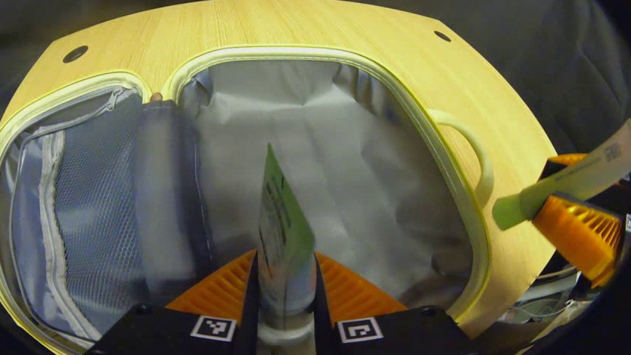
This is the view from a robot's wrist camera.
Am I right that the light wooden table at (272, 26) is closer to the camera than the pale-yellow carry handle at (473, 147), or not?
nope
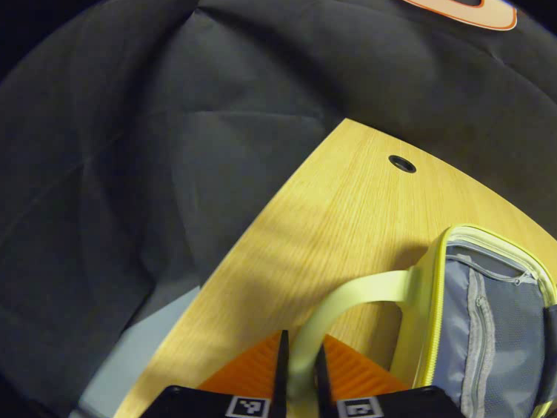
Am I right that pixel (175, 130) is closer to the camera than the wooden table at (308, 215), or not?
nope
